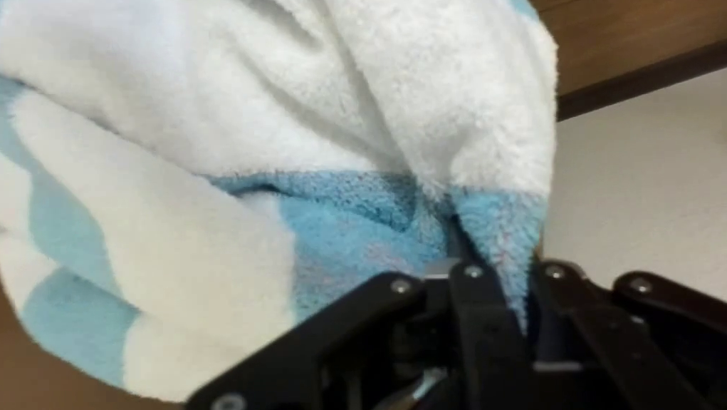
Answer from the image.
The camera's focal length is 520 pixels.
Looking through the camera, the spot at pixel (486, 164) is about 13.7 cm away.
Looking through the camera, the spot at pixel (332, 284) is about 14.8 cm away.
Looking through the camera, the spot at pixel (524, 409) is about 7.5 cm away.
